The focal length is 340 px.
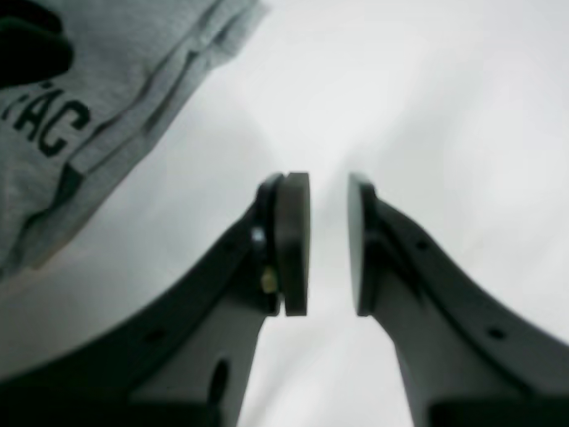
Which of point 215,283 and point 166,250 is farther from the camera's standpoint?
point 166,250

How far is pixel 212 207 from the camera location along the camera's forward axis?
24.1 centimetres

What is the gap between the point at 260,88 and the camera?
0.838 feet

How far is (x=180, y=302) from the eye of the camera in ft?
0.226

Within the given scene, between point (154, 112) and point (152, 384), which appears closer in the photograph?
point (152, 384)

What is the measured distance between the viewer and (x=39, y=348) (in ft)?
0.757

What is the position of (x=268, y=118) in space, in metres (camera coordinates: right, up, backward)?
(-0.011, 0.069, -0.251)

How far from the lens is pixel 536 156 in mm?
233

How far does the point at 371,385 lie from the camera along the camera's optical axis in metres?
0.213

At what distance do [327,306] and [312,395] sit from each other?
0.056 meters

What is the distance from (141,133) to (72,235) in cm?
8.1

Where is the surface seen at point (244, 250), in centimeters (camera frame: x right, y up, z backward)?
(-0.9, -0.9, -8.5)

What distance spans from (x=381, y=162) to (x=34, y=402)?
0.228 meters

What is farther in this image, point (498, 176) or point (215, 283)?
point (498, 176)

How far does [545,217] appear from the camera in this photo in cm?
22.4

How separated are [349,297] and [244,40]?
20.6 cm

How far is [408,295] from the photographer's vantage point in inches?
2.92
